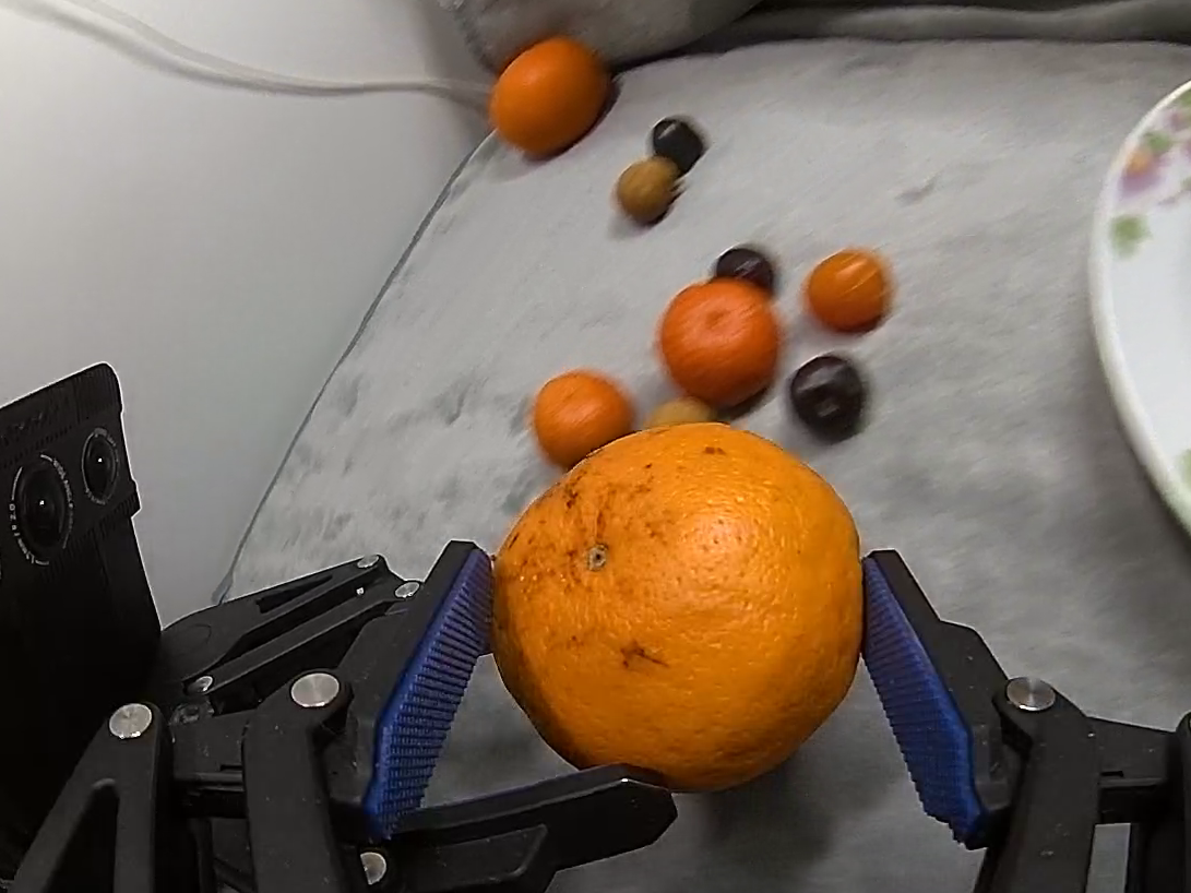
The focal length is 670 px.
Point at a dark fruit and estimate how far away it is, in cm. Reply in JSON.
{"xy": [826, 393], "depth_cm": 18.7}
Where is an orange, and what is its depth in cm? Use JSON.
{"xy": [675, 595], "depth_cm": 9.8}
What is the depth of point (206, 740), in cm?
6.7
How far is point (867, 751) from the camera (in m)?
0.14
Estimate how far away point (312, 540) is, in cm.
32.5
